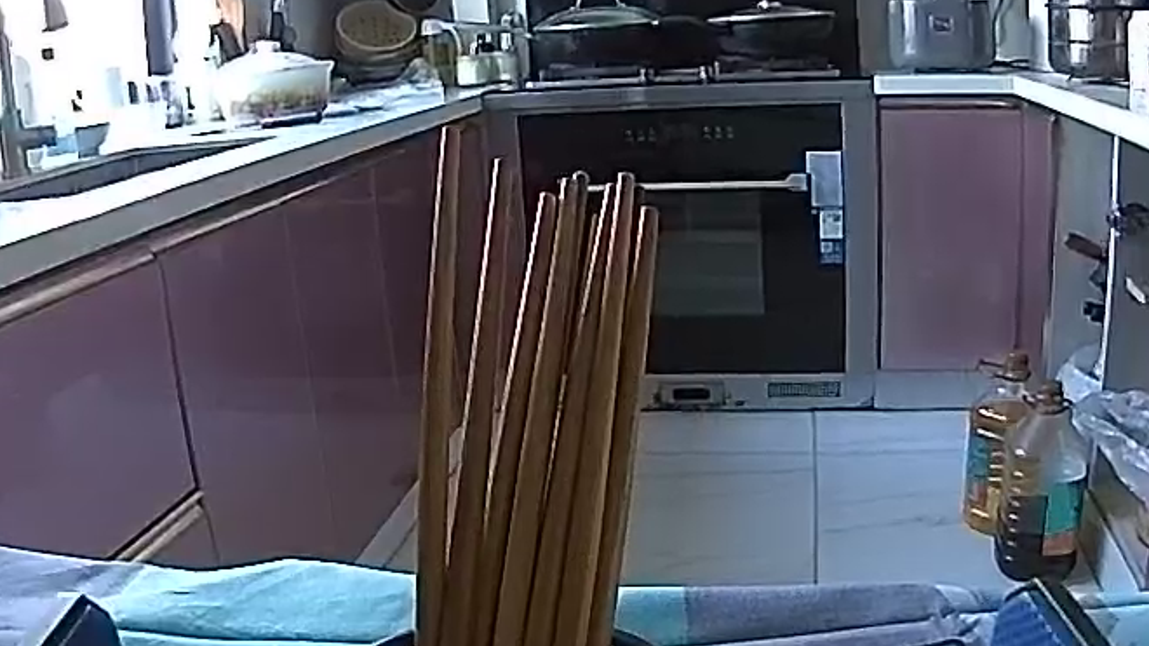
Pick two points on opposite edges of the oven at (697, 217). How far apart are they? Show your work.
Real size ≈ 75.7 cm
Edges: (697, 82), (697, 404)
Size in the image = 404 - 82 = 322 px
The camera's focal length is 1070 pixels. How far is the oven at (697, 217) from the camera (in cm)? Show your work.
Distance from the camera = focal length · real size / size in the image = 1070 · 75.7 / 322 = 251.5 cm
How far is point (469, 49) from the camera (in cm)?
273.9
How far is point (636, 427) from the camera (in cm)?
25.5
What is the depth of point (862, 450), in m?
2.256
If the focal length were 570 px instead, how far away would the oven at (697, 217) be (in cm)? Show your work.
Distance from the camera = focal length · real size / size in the image = 570 · 75.7 / 322 = 134.0 cm
